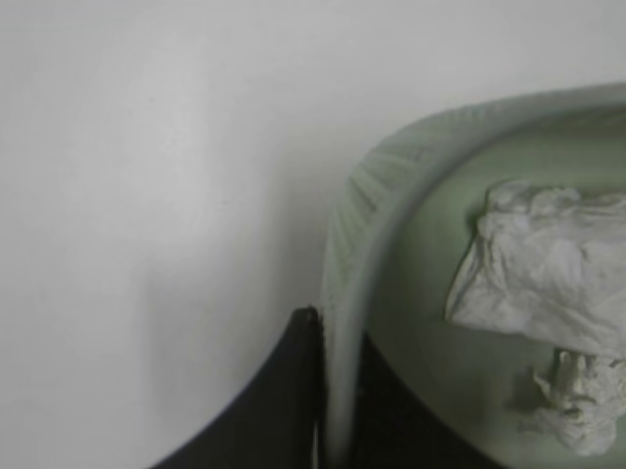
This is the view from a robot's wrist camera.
In camera coordinates, pixel [428, 28] has a depth of one hundred eighty-three millimetres.
The range from the camera to pixel [140, 298] is one hundred ninety millimetres.
Seen from the camera, pixel [326, 112] lies at a depth of one hundred eighty-nine millimetres.
Pixel [239, 414] sits seventy-four millimetres from the camera.
Pixel [119, 397] is at a depth of one hundred ninety-five millimetres.
Comparing pixel [515, 322] with pixel [269, 443], the object at greater depth is pixel [515, 322].
